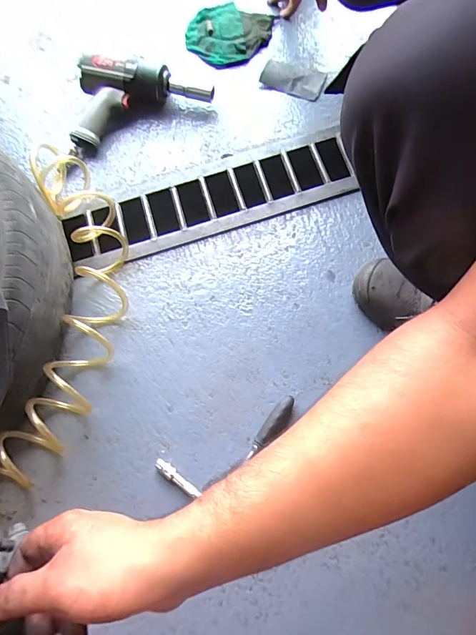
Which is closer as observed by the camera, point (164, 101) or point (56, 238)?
point (56, 238)

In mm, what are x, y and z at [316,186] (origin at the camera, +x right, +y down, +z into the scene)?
(131, -218, 669)

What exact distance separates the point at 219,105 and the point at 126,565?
0.703m

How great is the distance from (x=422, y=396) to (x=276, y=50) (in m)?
0.758

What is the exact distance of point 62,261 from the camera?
58.0cm

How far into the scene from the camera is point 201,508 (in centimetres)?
25.3

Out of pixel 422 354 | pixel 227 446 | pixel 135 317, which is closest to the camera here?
pixel 422 354

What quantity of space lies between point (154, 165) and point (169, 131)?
7.1cm

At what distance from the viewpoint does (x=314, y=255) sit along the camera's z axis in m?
0.643

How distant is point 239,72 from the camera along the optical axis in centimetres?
74.5

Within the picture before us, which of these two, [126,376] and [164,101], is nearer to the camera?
[126,376]

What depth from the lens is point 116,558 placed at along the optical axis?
9.65 inches

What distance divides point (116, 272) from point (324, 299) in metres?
0.334

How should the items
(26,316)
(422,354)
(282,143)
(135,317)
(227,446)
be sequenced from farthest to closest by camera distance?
(282,143), (135,317), (227,446), (26,316), (422,354)

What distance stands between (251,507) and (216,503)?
25 millimetres

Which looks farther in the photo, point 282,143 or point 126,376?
point 282,143

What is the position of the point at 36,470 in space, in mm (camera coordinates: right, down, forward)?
(-282, 215, 561)

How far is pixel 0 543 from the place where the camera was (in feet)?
1.036

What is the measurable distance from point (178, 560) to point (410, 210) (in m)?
0.257

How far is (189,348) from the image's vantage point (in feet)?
1.990

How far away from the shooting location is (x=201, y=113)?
0.725 meters

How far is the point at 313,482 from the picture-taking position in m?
0.233

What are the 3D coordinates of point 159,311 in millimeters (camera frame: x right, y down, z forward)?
(-123, -10, 627)
